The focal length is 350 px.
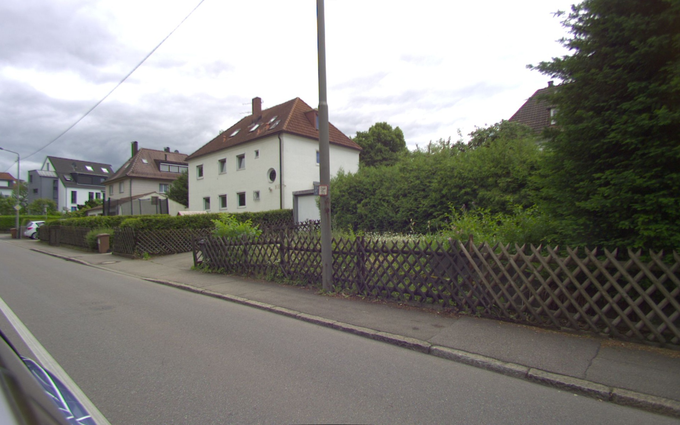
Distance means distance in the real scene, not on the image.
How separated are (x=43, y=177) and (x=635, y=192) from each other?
82566 mm

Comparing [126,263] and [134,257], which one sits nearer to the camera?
[126,263]

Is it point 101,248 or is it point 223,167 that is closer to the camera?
point 101,248

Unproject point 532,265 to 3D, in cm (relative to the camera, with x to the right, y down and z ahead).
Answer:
(304, 82, 544)

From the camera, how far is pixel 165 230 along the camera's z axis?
50.1ft

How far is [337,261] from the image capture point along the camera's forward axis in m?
7.01

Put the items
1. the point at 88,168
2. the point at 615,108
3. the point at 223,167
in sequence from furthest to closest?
the point at 88,168
the point at 223,167
the point at 615,108

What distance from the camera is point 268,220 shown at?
1952cm

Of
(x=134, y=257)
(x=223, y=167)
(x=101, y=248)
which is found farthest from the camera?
(x=223, y=167)

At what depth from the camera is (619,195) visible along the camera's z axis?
412cm

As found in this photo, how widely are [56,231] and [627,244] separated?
1148 inches

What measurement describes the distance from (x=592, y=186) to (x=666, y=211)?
79cm

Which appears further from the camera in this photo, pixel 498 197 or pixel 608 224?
pixel 498 197

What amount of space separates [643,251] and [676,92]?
1703 millimetres

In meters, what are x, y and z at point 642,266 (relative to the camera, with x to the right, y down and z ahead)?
(3.46, 0.61, 3.97)

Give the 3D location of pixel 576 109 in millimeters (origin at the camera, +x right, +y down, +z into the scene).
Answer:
(3297, -1349, 4813)

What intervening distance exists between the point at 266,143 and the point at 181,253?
11.5m

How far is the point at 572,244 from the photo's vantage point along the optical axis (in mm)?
4662

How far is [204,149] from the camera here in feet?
105

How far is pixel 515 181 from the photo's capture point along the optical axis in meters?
8.67

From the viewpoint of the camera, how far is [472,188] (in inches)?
368

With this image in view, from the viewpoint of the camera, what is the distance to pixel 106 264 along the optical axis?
42.5 feet

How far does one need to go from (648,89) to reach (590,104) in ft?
2.16
